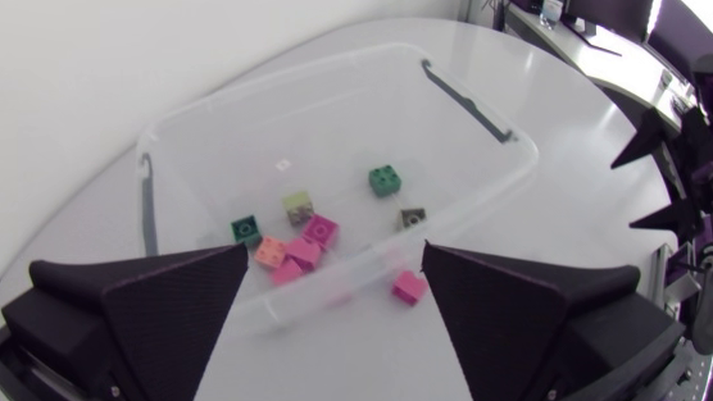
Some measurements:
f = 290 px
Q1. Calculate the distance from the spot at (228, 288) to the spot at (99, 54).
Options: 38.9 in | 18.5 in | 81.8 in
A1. 18.5 in

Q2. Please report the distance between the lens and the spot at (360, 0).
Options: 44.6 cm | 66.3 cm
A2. 66.3 cm

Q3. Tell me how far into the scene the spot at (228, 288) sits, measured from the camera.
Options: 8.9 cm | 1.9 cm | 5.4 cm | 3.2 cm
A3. 8.9 cm

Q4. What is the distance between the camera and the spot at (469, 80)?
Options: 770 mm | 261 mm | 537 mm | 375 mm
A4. 537 mm

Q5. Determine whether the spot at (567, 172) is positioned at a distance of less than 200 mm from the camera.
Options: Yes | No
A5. No

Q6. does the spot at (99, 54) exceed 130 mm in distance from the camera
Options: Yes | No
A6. Yes

